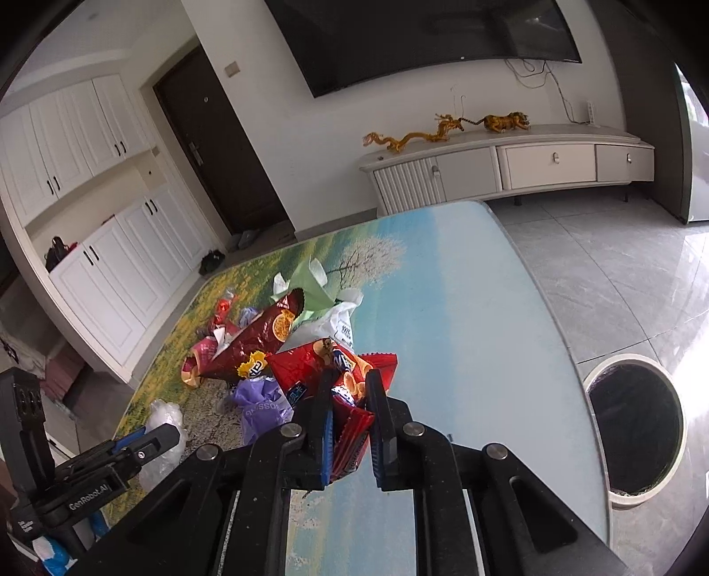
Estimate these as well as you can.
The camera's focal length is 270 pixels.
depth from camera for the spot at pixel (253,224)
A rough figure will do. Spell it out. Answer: two hundred thirty-nine centimetres
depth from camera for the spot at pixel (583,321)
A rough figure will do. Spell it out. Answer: sixty centimetres
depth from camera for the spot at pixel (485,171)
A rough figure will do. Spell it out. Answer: one hundred one centimetres
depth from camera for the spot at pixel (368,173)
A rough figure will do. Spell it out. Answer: one hundred eleven centimetres
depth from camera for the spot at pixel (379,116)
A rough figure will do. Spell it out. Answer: one hundred fourteen centimetres
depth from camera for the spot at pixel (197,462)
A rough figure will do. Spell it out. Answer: six centimetres
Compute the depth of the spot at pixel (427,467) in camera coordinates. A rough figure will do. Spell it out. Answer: six centimetres
